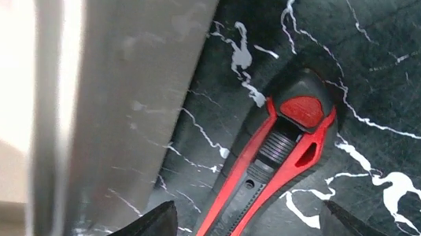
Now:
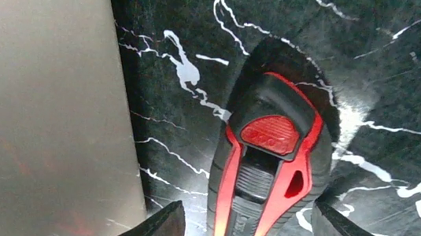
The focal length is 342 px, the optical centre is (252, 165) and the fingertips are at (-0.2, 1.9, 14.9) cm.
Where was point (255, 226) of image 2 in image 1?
[259, 192]
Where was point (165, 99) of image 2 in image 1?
[213, 76]
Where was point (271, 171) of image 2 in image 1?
[292, 141]
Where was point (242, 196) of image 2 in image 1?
[262, 159]
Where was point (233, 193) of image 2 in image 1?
[253, 157]
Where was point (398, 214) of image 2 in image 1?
[368, 200]
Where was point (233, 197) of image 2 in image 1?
[252, 161]
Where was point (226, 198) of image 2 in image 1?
[243, 162]
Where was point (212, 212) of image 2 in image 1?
[223, 176]
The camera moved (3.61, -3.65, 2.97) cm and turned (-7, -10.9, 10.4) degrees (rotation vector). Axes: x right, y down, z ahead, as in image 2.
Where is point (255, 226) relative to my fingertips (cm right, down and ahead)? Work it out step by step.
Same point in image 1: (259, 192)
Lens distortion: small
Without the rotation = (259, 192) rotated by (7, 10.9, -10.4) degrees = (326, 143)
Parallax in y = 143 - 226 = -83 px
Pixels from centre = 143 - 165 = -22 px
Depth = (focal length * move down - pixels from centre * move ahead) / parallax = (342 * (-3.65) - (-22) * 2.97) / (-83) = (-1248.3 - (-65.34)) / (-83) = -1182.96 / (-83) = 14.3 cm
Right of the camera = (x - centre x) * depth / focal length = (255 - 252) * 14.3 / 342 = 0.1 cm
Down from the camera = (y - centre y) * depth / focal length = (226 - 165) * 14.3 / 342 = 2.6 cm
Offset = (right, down, depth) - fingertips = (0.1, 2.6, 14.3) - (-0.2, 1.9, 14.9) = (0.3, 0.7, -0.6) cm
Is that point where the fingertips would close? yes
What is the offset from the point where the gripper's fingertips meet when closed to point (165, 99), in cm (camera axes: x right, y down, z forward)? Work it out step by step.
Same point in image 1: (213, 76)
Lens distortion: small
Without the rotation = (213, 76) rotated by (7, 10.9, -10.4) degrees = (258, 34)
Parallax in x = 258 - 165 = 93 px
Pixels from centre = 258 - 252 = 6 px
Depth = (focal length * move right - pixels from centre * move ahead) / parallax = (342 * 3.61 - 6 * 2.97) / 93 = (1234.62 - 17.82) / 93 = 1216.8 / 93 = 13.1 cm
Right of the camera = (x - centre x) * depth / focal length = (165 - 252) * 13.1 / 342 = -3.3 cm
Down from the camera = (y - centre y) * depth / focal length = (99 - 165) * 13.1 / 342 = -2.5 cm
Offset = (right, down, depth) - fingertips = (-3.3, -2.5, 13.1) - (-0.2, 1.9, 14.9) = (-3.1, -4.4, -1.8) cm
Is that point where the fingertips would close? no
